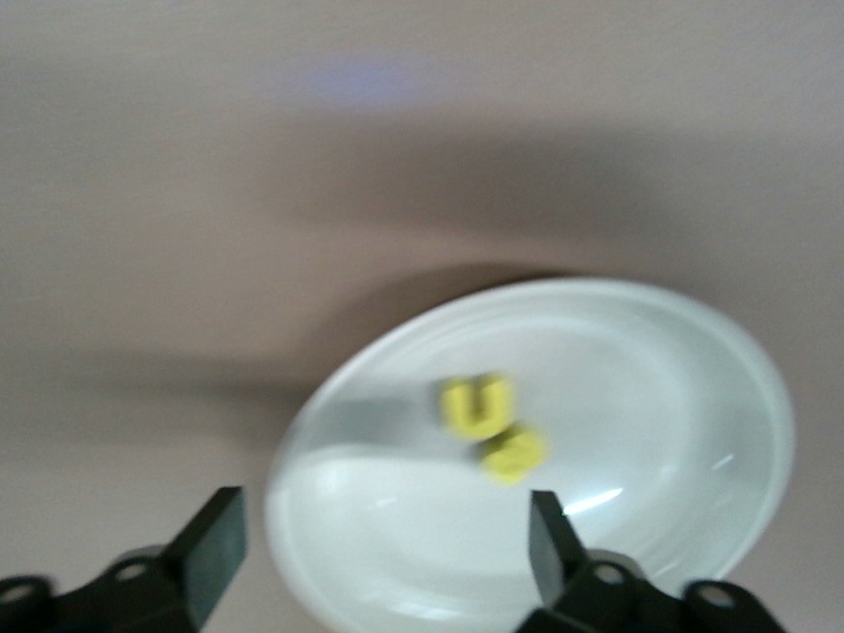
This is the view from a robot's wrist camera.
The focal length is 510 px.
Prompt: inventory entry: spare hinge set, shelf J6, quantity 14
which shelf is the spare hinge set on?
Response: J6

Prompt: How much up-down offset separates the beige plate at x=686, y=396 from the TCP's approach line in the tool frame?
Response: 25mm up

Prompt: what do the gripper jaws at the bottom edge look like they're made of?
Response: black plastic or metal

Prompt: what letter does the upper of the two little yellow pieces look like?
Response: a u

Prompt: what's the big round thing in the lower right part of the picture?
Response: a white plate or shallow bowl

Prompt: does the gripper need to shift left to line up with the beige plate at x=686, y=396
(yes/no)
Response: No

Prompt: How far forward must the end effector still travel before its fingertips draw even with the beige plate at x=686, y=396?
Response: 38mm

